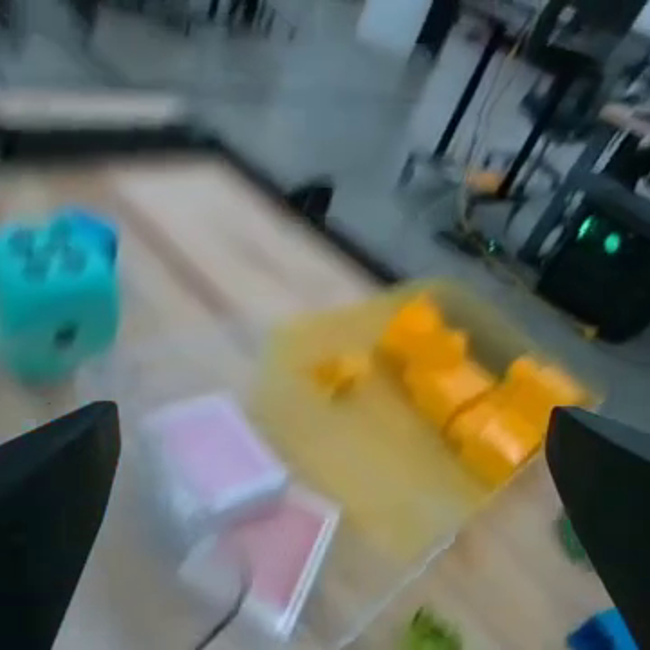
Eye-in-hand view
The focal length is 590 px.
Operator: Project the centers of the cyan die seen at (47,295) and the pink-backed card seen at (228,475) onto the image's horizontal axis. Which end of the resulting interval, right or left, comes from the cyan die seen at (47,295)?
Robot: left
Operator: If you read the image row by row starting at the bottom edge, which of the pink-backed card seen at (228,475) or the cyan die seen at (47,295) comes up first?
Robot: the pink-backed card
Operator: Scanning the image column by column from right to left, which do you reach first, the cyan die seen at (47,295) or the pink-backed card seen at (228,475)?
Robot: the pink-backed card
